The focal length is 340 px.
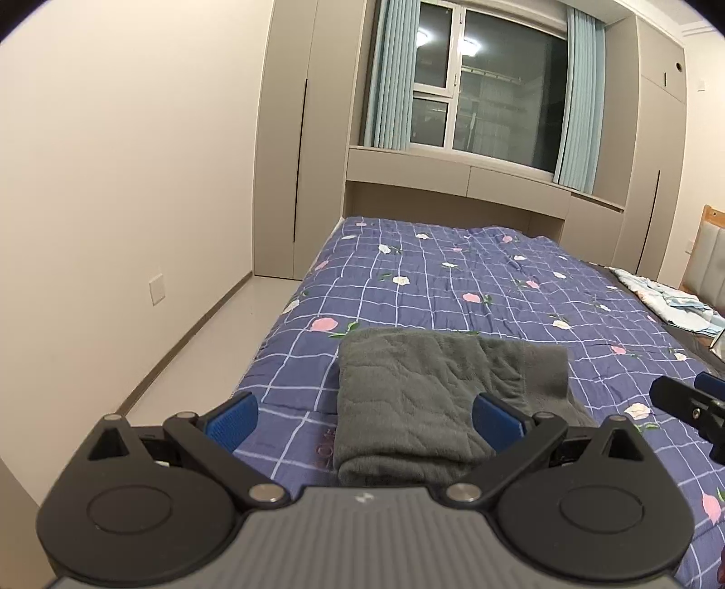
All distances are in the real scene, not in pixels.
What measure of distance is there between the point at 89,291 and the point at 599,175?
3.00m

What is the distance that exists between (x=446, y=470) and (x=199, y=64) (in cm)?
151.4

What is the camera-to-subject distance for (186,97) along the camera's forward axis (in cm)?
95.7

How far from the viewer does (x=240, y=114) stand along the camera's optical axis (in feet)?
4.65

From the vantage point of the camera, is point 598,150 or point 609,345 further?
point 598,150

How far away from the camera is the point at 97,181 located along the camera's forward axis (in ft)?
2.19

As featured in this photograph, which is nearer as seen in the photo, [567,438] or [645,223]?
[567,438]

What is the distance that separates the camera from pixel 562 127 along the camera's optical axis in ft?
6.24

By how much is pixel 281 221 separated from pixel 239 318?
2.172 ft

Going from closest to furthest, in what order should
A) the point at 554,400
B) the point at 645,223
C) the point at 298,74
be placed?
the point at 554,400 < the point at 298,74 < the point at 645,223

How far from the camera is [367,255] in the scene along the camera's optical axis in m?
0.90

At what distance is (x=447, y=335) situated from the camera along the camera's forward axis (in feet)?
1.21

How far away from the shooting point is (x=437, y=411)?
0.925 feet

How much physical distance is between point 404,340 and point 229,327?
1.33 meters

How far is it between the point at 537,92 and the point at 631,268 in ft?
5.18

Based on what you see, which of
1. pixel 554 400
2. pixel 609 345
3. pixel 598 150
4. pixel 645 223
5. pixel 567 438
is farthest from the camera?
pixel 598 150

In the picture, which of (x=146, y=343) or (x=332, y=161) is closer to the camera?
(x=146, y=343)

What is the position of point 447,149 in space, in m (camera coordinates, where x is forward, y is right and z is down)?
(2.237, 0.600, -1.229)

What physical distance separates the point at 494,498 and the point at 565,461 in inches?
1.69

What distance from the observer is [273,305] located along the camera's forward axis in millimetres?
1740

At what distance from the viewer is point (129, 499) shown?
1.86 inches

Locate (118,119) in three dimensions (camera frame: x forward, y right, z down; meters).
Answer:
(0.661, -0.733, -0.578)

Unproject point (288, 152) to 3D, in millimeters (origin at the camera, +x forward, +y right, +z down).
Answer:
(1721, -444, -922)
